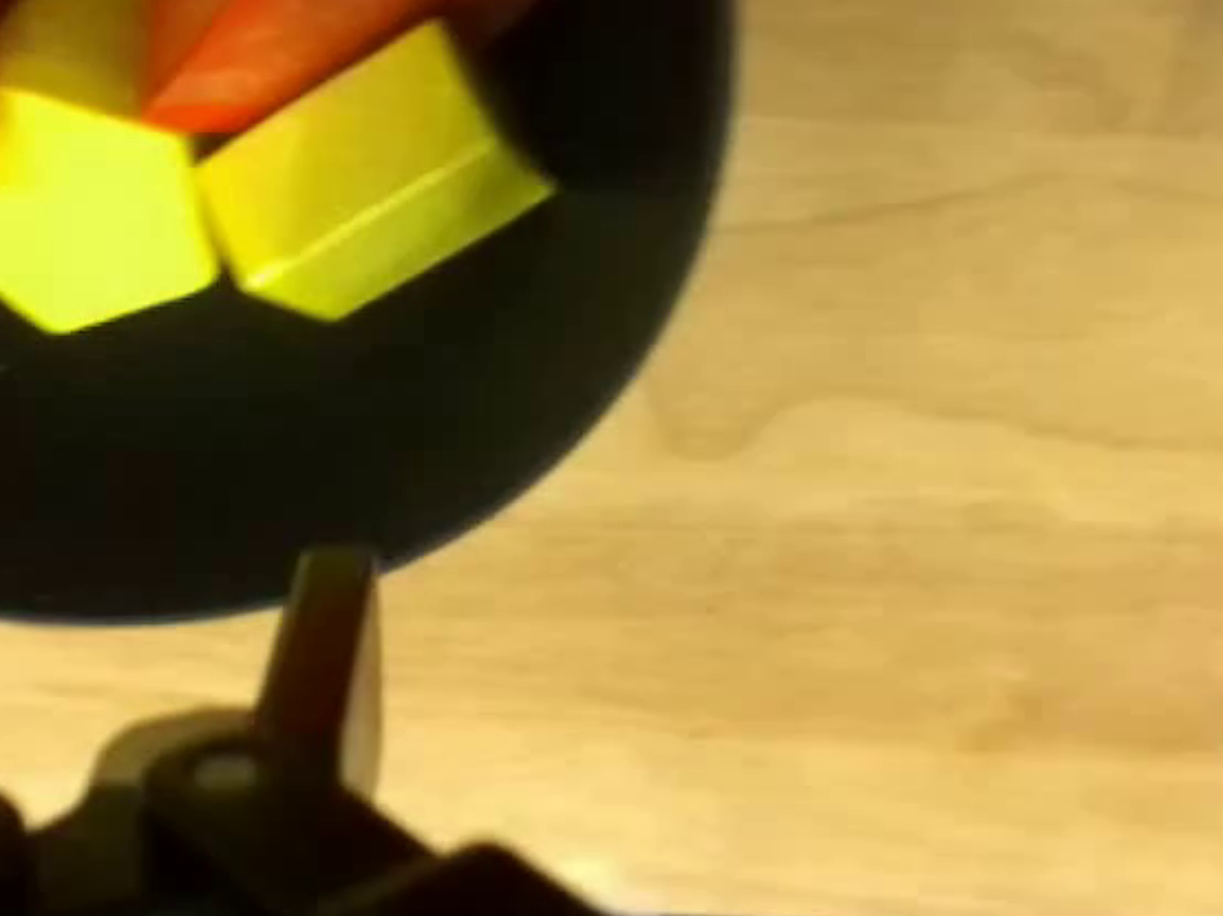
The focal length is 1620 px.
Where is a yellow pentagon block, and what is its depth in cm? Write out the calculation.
Pixel: (378, 177)
Edges: (312, 92), (419, 273)
Size in the image = sqrt((419 - 312)**2 + (273 - 92)**2) = 210 px
Physical size ~ 2.7 cm
Depth = focal length * physical size / size in the image = 1620 * 2.7 / 210 = 20.8 cm
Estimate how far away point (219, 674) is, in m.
0.341
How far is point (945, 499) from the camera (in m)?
0.301
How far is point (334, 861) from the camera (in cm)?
10.3
